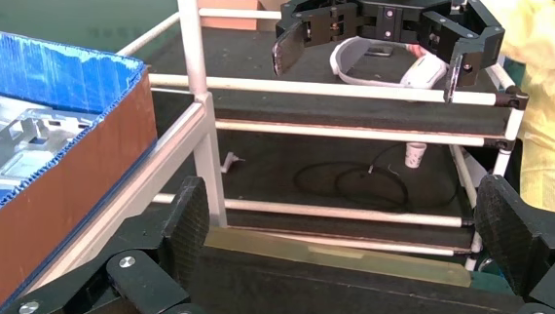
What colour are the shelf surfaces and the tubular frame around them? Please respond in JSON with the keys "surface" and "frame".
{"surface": "black", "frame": "white"}
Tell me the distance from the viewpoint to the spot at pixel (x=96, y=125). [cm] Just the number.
33.7
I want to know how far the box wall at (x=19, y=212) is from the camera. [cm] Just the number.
28.0
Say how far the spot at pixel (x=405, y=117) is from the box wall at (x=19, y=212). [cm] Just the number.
90.1
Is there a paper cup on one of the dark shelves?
Yes, a small paper cup is on a dark shelf.
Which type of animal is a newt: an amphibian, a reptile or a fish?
An amphibian
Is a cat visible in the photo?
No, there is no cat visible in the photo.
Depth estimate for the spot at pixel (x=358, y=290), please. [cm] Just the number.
54.8
